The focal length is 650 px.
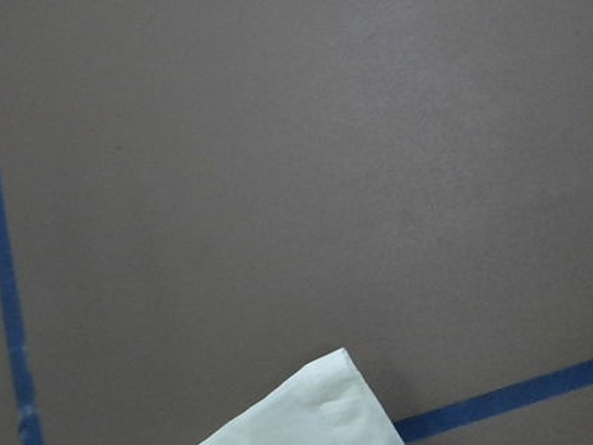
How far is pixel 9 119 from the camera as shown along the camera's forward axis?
373 millimetres

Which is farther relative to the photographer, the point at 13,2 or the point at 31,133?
the point at 13,2

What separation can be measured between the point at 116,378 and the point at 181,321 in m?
0.040

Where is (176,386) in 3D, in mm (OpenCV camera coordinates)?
(-56, 77, 299)

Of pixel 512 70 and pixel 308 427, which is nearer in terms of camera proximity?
pixel 308 427

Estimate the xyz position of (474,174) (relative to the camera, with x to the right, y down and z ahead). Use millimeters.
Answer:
(87, -24, 321)

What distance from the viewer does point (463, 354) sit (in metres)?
0.287

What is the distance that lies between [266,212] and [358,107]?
7.5 cm

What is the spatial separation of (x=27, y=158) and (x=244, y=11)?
149mm

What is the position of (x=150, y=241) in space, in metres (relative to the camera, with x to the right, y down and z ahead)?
(-0.075, 0.010, 0.330)

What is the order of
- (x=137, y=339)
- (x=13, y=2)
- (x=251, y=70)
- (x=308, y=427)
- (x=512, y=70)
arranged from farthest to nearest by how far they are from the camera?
(x=13, y=2)
(x=251, y=70)
(x=512, y=70)
(x=137, y=339)
(x=308, y=427)

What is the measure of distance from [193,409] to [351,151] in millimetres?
149

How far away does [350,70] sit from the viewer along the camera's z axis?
354 mm

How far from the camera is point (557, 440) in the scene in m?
0.270

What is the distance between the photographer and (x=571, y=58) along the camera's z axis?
33.8cm

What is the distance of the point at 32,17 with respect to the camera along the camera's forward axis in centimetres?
40.0

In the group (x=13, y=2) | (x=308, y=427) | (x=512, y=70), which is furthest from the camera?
(x=13, y=2)

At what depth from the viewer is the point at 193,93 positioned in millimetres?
362

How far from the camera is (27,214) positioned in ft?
1.136

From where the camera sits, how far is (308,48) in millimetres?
363

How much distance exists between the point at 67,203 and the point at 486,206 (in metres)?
0.216

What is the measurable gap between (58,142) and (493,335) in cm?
25.2

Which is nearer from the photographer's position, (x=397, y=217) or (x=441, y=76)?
(x=397, y=217)
